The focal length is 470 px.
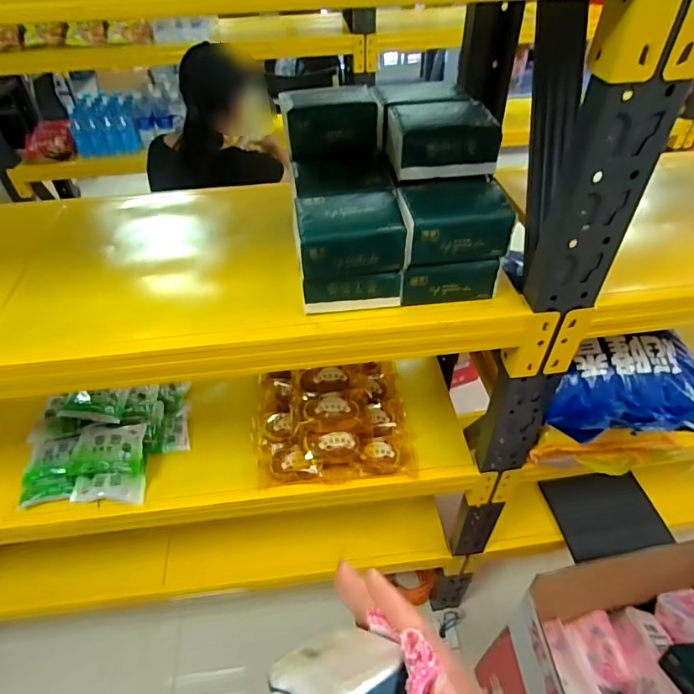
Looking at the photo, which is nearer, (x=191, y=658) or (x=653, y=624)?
(x=653, y=624)

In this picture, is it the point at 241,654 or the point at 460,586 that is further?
the point at 241,654

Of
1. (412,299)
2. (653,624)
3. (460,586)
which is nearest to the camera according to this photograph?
(412,299)

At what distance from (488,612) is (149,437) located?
1.05 m

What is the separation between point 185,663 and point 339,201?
1.36 meters

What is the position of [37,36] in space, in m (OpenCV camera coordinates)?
(-0.985, -0.987, 1.495)

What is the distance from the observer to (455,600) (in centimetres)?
130.9

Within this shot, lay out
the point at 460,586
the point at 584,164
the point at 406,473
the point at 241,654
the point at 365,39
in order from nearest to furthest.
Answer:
1. the point at 584,164
2. the point at 406,473
3. the point at 460,586
4. the point at 241,654
5. the point at 365,39

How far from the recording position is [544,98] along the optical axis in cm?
54.3

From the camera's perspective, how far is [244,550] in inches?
47.17

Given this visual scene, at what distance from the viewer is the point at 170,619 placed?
1.33m

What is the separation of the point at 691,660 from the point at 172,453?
3.464ft

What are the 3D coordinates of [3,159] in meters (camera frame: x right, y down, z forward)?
(-1.218, -0.666, 1.668)

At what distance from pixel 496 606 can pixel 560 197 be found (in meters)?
1.19

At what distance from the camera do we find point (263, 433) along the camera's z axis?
0.87 metres

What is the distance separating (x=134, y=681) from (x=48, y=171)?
1750 millimetres

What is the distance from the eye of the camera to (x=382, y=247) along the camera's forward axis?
51.4 cm

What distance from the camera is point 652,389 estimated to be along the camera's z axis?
71.6 centimetres

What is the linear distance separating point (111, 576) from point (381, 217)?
102.1 cm

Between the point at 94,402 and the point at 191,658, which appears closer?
the point at 94,402

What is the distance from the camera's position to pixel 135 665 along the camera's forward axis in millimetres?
1295

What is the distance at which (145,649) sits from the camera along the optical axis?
4.268 ft

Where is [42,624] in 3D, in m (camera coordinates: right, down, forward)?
(-0.850, 0.775, 1.313)
